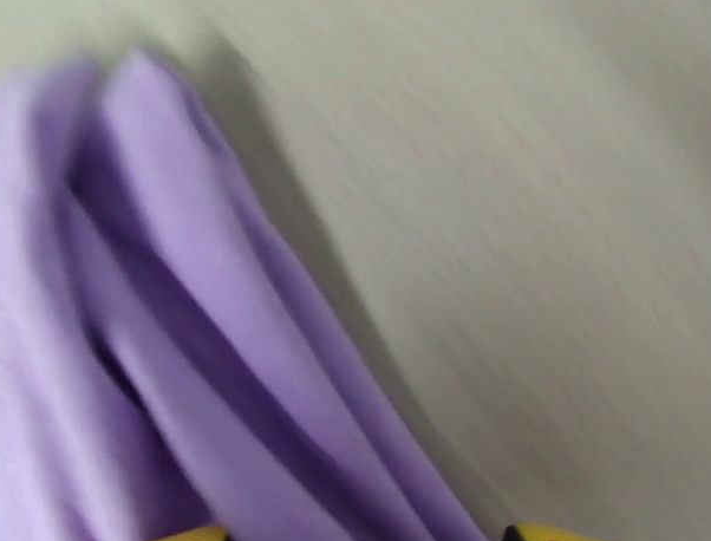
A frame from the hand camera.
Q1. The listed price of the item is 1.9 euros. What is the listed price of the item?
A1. 1.9 euros

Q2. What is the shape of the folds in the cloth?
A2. Long, narrow ridges running diagonally

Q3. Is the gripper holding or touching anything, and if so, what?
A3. The gripper's tips are close to a piece of purple fabric, but it is not clear whether they are touching or holding it.

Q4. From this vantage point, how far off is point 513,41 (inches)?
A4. 4.0

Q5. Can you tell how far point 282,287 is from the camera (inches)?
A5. 4.0

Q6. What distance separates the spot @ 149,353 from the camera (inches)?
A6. 3.7

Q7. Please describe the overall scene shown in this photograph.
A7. A piece of purple fabric with several long folds lies across the left and lower part of the view, on a plain greyish-beige surface. Two yellow and black tips are partly visible at the bottom edge. The image is somewhat blurred.

